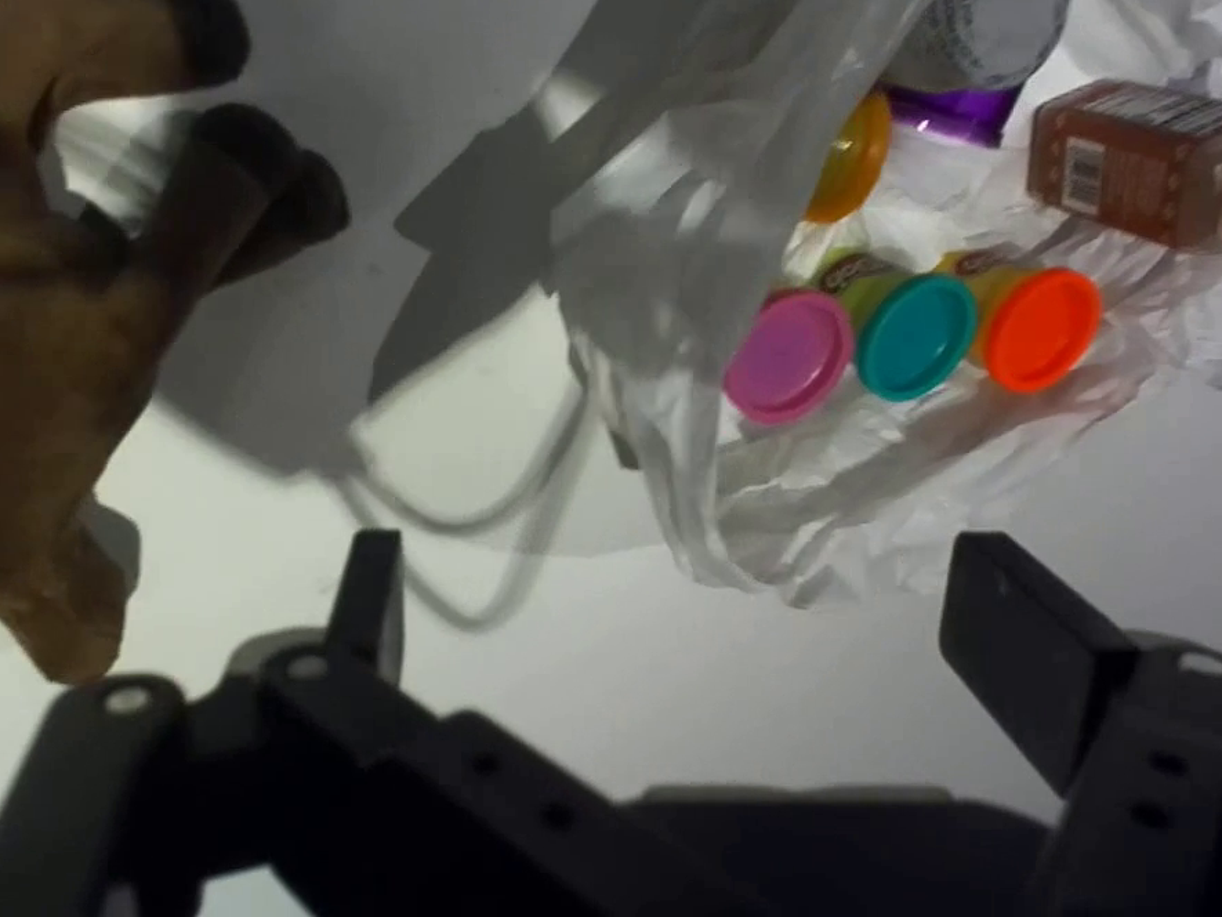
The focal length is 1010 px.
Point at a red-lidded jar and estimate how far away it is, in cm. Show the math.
Pixel: (1148, 167)
Edges: (1177, 252), (1213, 98)
Apparent size = √((1213 - 1177)² + (252 - 98)²) = 158 px
True size ≈ 5.8 cm
Depth = focal length × true size / apparent size = 1010 × 5.8 / 158 = 37.1 cm
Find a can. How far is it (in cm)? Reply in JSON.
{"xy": [1001, 14], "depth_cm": 29.4}
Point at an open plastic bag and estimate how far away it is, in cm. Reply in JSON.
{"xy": [670, 322], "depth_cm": 28.9}
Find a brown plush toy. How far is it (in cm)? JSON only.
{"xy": [29, 322], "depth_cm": 27.1}
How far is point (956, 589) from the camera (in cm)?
15.8
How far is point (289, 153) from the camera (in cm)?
29.3
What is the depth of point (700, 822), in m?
0.093
